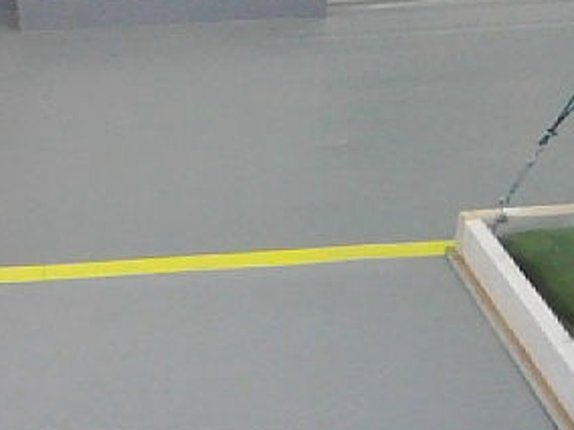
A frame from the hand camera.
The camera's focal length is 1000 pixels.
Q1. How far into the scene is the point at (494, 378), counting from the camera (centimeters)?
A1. 159.0 cm, roughly.

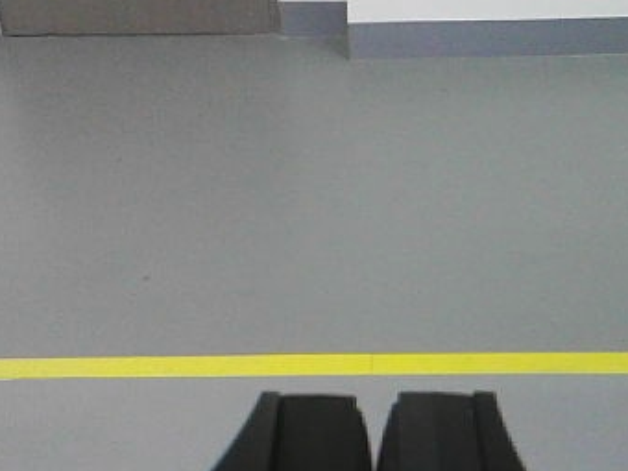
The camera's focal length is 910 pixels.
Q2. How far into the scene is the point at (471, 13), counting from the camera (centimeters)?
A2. 262.5 cm, roughly.

